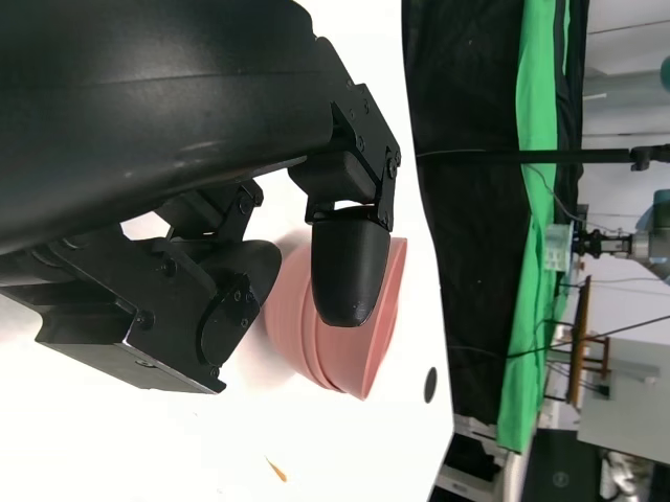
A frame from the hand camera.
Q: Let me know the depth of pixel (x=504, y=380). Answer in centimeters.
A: I'd say 101.8 centimeters.
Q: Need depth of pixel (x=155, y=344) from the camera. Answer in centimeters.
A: 8.8 centimeters.
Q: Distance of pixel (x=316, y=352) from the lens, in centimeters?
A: 26.7 centimeters or so.
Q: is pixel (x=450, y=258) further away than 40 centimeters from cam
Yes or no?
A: Yes.
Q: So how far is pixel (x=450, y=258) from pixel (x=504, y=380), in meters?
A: Close to 0.343 meters.
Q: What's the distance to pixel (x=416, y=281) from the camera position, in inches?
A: Roughly 23.5 inches.
